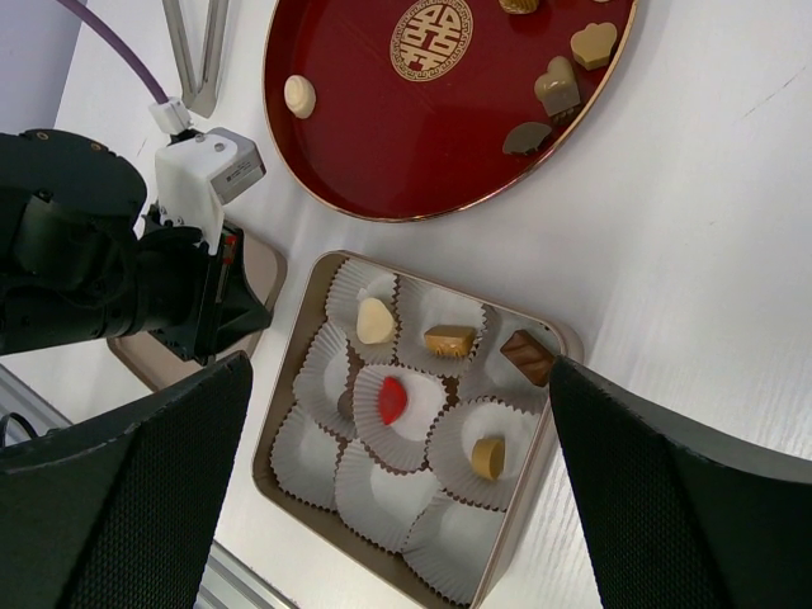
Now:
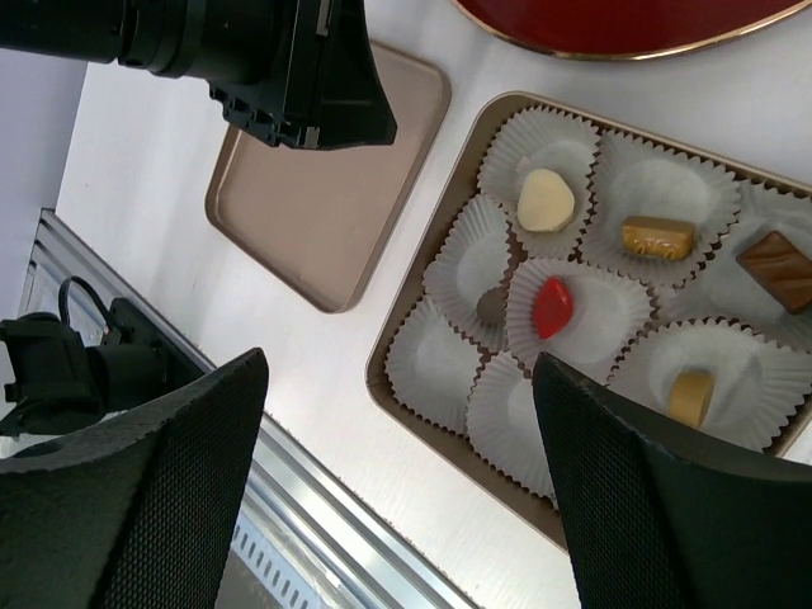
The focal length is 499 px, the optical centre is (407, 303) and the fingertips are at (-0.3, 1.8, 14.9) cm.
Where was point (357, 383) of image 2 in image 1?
[245, 478]
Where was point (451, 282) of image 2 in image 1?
[318, 388]
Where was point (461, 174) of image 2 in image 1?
[310, 308]
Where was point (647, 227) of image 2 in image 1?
[440, 335]
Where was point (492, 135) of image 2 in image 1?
[332, 276]
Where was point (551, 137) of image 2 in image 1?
[374, 275]
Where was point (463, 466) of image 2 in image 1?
[333, 536]
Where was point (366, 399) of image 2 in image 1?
[253, 490]
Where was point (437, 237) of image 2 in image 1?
[299, 355]
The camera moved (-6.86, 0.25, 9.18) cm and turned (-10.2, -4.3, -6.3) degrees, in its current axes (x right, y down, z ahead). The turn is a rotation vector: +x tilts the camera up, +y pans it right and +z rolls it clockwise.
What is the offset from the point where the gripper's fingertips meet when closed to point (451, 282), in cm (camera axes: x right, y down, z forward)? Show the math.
Match in image 1: (318, 388)
Lens distortion: small
Without the rotation = (318, 388) rotated by (10.2, 4.3, 6.3) degrees = (353, 290)
Disparity in x = 353 - 451 = -98 px
Pixels from centre = 353 - 407 = -54 px
Depth = (focal length × move right - pixels from centre × move ahead) / disparity = (499 × (-6.86) - (-54) × 9.18) / (-98) = (-3423.14 - (-495.72)) / (-98) = -2927.42 / (-98) = 29.9 cm
Right of the camera = (x - centre x) × depth / focal length = (451 - 407) × 29.9 / 499 = 2.6 cm
Down from the camera = (y - centre y) × depth / focal length = (282 - 303) × 29.9 / 499 = -1.3 cm
Offset = (right, down, depth) - fingertips = (2.6, -1.3, 29.9) - (-0.3, 1.8, 14.9) = (2.9, -3.1, 15.0) cm
Between the fingers? no
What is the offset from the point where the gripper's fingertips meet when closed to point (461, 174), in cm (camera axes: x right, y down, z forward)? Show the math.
Match in image 1: (310, 308)
Lens distortion: small
Without the rotation = (310, 308) rotated by (10.2, 4.3, 6.3) degrees = (352, 210)
Disparity in x = 352 - 461 = -109 px
Pixels from centre = 352 - 407 = -55 px
Depth = (focal length × move right - pixels from centre × move ahead) / disparity = (499 × (-6.86) - (-55) × 9.18) / (-109) = (-3423.14 - (-504.9)) / (-109) = -2918.24 / (-109) = 26.8 cm
Right of the camera = (x - centre x) × depth / focal length = (461 - 407) × 26.8 / 499 = 2.9 cm
Down from the camera = (y - centre y) × depth / focal length = (174 - 303) × 26.8 / 499 = -6.9 cm
Offset = (right, down, depth) - fingertips = (2.9, -6.9, 26.8) - (-0.3, 1.8, 14.9) = (3.2, -8.7, 11.9) cm
Between the fingers? no
